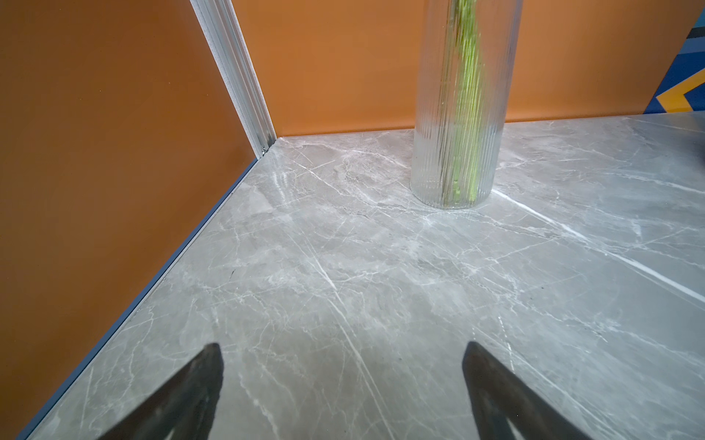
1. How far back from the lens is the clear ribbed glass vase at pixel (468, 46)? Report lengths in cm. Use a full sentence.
In this image, the depth of the clear ribbed glass vase at pixel (468, 46) is roughly 18.8 centimetres.
